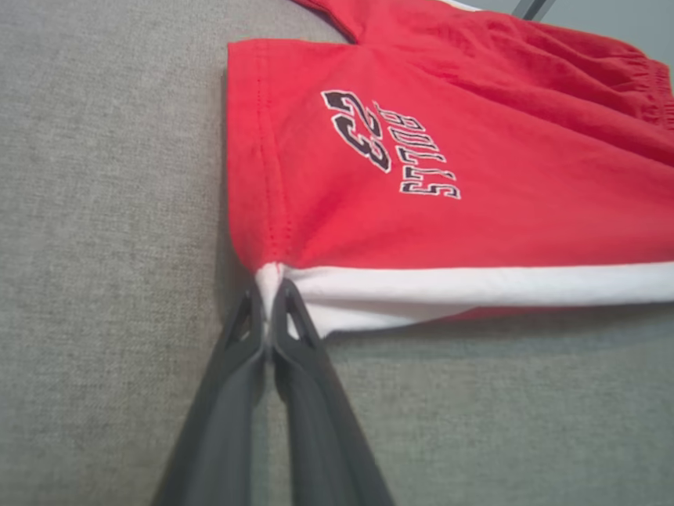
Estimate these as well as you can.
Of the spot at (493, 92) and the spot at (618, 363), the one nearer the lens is the spot at (618, 363).
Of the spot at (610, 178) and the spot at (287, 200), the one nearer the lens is the spot at (287, 200).
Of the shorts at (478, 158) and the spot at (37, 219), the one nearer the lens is the spot at (37, 219).
